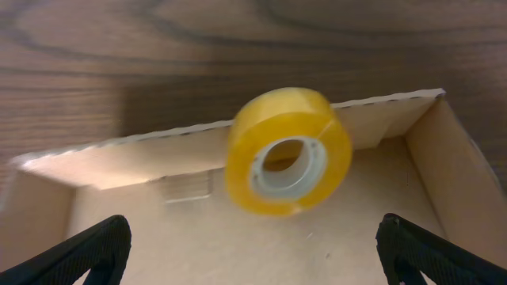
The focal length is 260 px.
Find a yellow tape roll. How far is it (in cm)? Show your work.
Position in the image: (286, 131)
Edge pixels: (228, 151), (351, 151)
Span in the image = 351 − 228 = 123 px
Physical span ≈ 4.9 cm
Distance from the camera = focal length × physical span / span in the image = 260 × 4.9 / 123 = 10.4 cm
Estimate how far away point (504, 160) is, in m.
0.18
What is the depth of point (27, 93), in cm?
20.0
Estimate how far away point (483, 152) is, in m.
0.18
